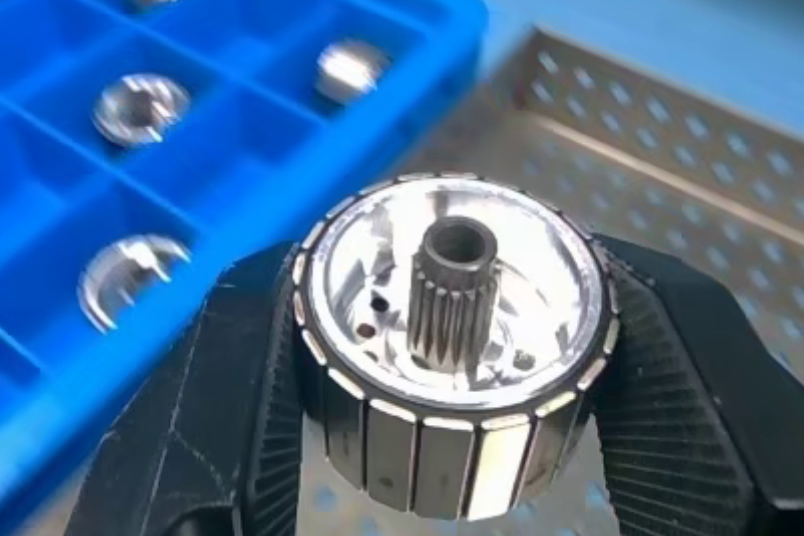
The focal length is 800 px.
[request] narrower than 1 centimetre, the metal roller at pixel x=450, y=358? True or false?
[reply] False.
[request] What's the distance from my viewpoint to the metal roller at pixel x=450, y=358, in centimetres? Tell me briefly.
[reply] Roughly 8 centimetres.
